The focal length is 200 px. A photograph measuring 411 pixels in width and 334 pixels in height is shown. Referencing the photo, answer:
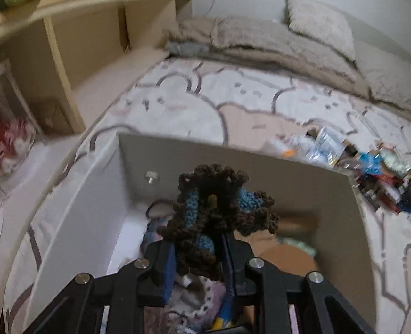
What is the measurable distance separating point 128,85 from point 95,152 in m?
0.261

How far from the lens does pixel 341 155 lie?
33.5 cm

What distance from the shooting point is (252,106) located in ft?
1.599

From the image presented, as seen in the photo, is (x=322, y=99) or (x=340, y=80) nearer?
(x=322, y=99)

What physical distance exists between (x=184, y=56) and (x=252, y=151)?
27.02 inches

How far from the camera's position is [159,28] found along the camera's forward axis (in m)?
0.719

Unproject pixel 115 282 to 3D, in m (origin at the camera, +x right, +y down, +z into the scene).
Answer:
(-0.033, 0.042, 0.058)

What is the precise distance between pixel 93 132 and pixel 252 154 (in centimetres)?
31.1

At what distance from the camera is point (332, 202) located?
199 millimetres

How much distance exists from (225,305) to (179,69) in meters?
0.652

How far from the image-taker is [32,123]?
0.263 metres

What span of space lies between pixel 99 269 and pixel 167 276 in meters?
0.155

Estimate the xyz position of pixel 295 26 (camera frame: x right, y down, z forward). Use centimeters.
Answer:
(42.2, -65.3, 66.3)

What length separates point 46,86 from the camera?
24.2 cm

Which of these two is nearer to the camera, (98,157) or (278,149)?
(98,157)

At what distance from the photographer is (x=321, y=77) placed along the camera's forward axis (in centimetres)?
66.1

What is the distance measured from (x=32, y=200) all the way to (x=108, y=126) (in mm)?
206

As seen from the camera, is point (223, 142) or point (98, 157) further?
point (223, 142)

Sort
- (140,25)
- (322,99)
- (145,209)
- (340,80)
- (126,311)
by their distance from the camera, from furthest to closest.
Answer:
1. (140,25)
2. (340,80)
3. (322,99)
4. (145,209)
5. (126,311)

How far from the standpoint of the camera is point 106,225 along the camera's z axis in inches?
7.27

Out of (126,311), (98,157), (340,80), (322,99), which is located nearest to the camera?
(126,311)

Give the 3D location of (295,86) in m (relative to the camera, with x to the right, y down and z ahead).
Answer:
(0.326, -0.293, 0.616)

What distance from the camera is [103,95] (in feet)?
1.448
